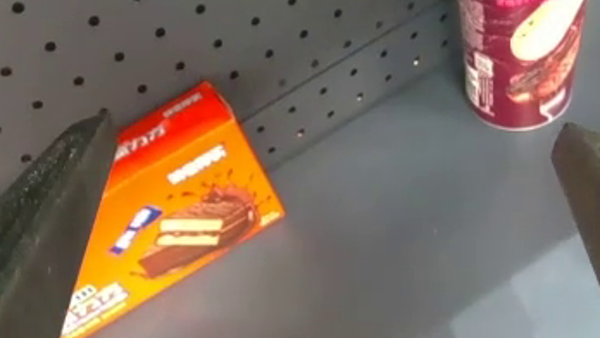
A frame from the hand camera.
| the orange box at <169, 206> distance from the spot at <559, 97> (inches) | 9.9 |
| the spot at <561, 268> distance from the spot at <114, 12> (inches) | 10.8 |
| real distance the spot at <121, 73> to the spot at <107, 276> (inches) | 4.8 |
